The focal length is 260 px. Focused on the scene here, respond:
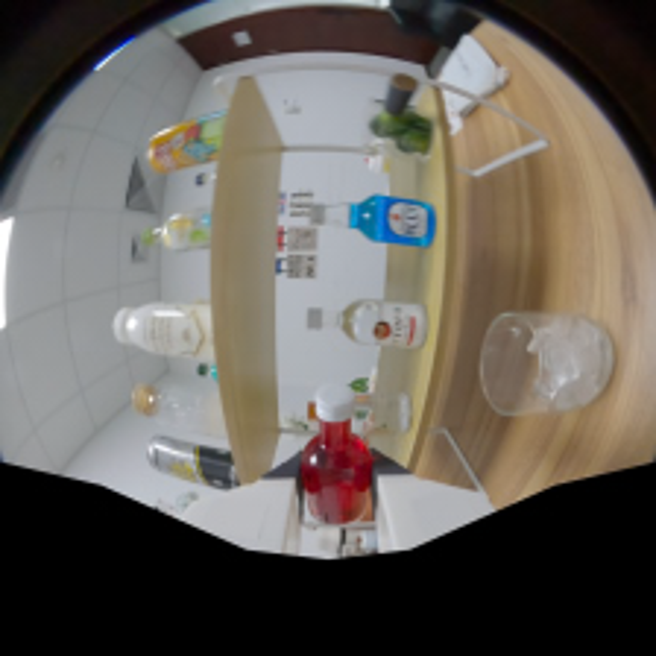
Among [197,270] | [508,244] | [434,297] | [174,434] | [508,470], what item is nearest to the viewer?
[434,297]

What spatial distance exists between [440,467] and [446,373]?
0.194 metres

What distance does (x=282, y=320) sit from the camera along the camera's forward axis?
2061 millimetres

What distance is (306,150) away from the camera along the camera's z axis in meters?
0.310

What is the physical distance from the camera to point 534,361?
0.506ft

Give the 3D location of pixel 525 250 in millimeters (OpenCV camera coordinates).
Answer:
(244, -98, 233)

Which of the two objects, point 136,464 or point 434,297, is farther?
point 136,464

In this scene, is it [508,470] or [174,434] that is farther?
[174,434]

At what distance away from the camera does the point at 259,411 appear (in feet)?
0.943

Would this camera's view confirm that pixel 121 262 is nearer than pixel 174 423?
No

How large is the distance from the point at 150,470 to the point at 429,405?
5.063 ft

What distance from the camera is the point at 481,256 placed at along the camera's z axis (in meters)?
0.343

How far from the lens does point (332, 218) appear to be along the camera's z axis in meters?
0.186

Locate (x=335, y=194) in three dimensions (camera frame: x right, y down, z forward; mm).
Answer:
(56, -1056, 1805)

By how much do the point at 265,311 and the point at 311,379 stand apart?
192.9cm

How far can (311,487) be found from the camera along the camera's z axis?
10.0 cm

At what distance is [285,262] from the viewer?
1944 mm

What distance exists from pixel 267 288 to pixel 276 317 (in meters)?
1.768

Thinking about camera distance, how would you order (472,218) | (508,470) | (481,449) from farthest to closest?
(472,218) > (481,449) > (508,470)

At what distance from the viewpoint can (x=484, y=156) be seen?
0.908ft

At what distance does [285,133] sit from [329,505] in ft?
7.762

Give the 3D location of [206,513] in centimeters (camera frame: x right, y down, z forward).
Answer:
(-4.0, 6.0, 5.9)

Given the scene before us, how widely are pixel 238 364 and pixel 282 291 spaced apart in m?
1.844
